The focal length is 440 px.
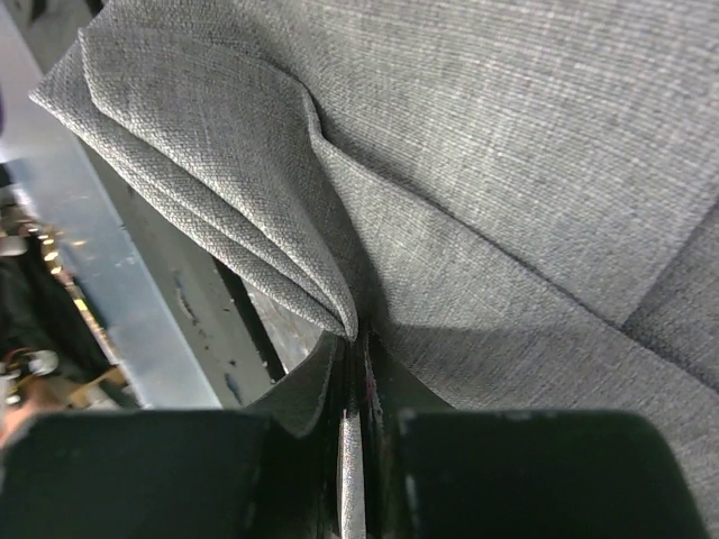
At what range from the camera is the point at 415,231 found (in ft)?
0.367

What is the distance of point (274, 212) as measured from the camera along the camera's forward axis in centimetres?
11.7

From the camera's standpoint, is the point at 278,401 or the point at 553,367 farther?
the point at 553,367

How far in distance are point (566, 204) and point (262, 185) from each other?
0.242 feet

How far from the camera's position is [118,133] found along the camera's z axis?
0.113m

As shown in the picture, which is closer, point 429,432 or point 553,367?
point 429,432

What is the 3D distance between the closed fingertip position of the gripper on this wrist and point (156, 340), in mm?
327

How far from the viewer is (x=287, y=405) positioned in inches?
3.18

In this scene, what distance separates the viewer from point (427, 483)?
0.036 meters

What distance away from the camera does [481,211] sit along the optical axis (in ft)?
0.326

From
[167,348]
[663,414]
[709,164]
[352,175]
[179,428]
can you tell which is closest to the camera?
[179,428]

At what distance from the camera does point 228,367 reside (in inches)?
11.68

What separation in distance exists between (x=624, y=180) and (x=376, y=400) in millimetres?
61

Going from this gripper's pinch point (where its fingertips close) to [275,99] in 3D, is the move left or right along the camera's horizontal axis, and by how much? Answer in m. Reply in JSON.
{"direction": "left", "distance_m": 0.021}

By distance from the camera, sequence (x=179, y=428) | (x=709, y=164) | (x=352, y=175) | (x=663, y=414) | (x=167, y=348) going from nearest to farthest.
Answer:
(x=179, y=428) < (x=709, y=164) < (x=663, y=414) < (x=352, y=175) < (x=167, y=348)

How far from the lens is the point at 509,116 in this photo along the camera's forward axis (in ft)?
0.283

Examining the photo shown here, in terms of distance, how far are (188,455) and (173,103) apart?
4.06 inches

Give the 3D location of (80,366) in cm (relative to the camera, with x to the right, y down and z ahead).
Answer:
(-65.8, 22.8, 103.3)

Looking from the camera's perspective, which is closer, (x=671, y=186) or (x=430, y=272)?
(x=671, y=186)

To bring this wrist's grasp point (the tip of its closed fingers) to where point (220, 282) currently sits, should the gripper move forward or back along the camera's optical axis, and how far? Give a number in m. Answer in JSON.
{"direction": "forward", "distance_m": 0.094}

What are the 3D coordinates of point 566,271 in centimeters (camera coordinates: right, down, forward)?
(4.4, 0.0, 9.2)

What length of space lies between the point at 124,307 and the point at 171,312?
0.513 feet

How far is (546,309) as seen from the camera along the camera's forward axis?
3.87 inches

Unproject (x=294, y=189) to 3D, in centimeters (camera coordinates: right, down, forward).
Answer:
(-1.8, -2.3, 12.4)

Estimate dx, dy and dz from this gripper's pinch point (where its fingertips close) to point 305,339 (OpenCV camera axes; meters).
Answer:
(-0.022, 0.011, 0.053)

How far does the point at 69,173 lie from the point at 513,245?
15.37 inches

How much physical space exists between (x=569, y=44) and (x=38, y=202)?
62.0cm
